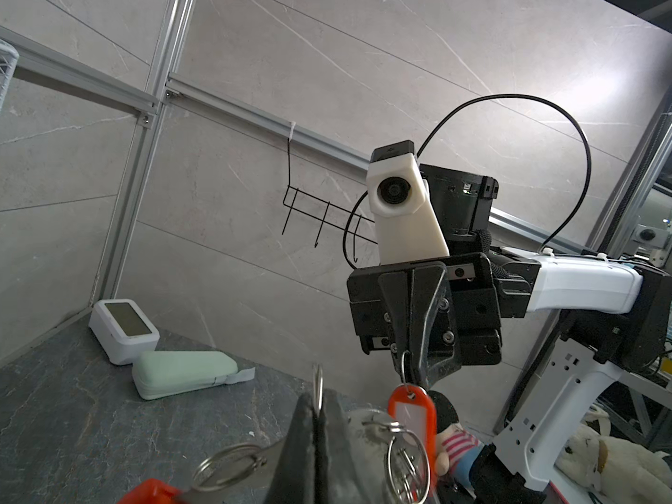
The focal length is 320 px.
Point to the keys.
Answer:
(411, 418)

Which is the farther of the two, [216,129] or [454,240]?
[216,129]

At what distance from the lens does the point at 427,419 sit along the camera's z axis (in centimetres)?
15.3

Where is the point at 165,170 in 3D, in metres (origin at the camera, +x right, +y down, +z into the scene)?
(-0.368, -0.166, 0.657)

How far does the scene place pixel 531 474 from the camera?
0.468 meters

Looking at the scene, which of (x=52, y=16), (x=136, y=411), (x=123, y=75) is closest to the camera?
(x=52, y=16)

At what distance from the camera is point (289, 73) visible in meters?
0.637

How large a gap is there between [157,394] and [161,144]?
17.93 inches

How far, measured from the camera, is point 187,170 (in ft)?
2.170

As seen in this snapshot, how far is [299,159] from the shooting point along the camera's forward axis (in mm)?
673

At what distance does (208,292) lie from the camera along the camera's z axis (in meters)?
0.727

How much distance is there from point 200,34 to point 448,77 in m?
0.519

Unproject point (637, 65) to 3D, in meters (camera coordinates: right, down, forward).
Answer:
(0.640, -0.372, 0.690)

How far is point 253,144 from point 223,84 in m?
0.128

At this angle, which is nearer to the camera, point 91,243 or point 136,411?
point 136,411

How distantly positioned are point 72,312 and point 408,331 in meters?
0.717

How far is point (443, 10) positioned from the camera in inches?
25.01

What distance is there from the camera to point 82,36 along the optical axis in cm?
40.7
